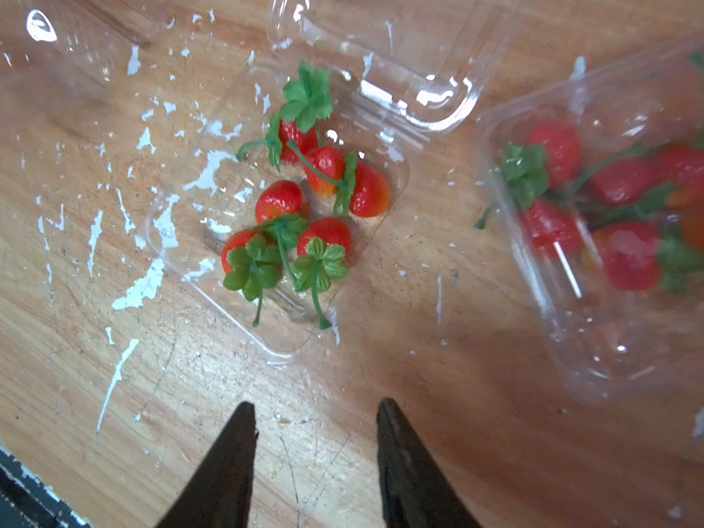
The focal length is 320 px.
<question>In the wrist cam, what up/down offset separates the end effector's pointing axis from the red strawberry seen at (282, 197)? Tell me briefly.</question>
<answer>Looks like 3.3 cm up.</answer>
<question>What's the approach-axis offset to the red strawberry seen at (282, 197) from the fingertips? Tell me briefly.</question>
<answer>About 8.8 cm, forward only.</answer>
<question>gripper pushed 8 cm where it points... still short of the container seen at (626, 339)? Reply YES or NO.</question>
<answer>NO</answer>
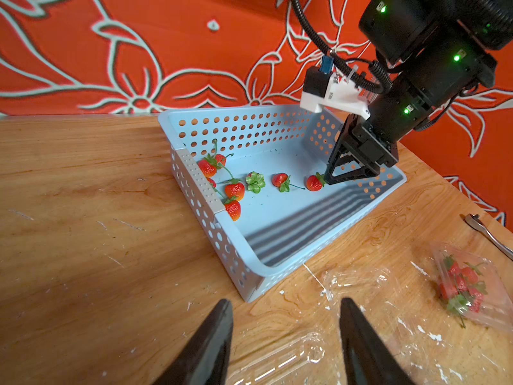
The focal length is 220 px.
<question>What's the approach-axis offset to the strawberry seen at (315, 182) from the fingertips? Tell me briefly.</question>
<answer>About 26.4 cm, forward only.</answer>
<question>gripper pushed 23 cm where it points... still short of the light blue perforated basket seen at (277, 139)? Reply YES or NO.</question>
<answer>YES</answer>
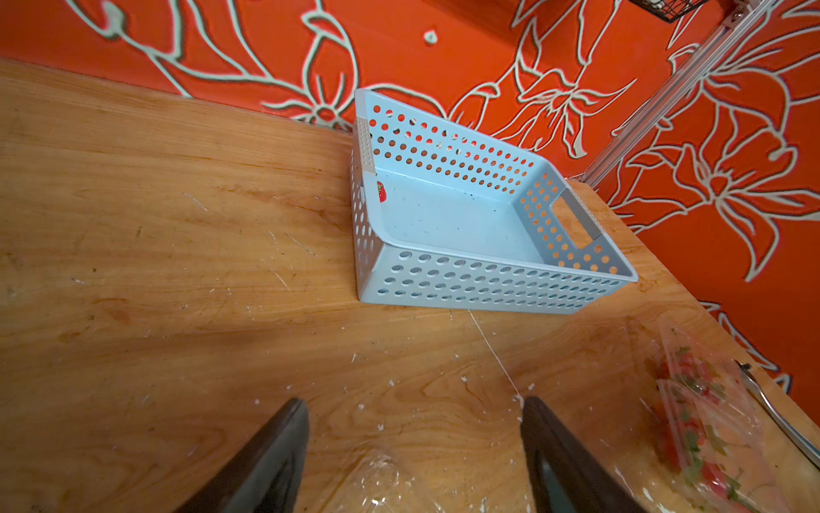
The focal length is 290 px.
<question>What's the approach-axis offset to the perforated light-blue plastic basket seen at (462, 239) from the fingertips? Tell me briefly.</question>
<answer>About 25.5 cm, forward only.</answer>
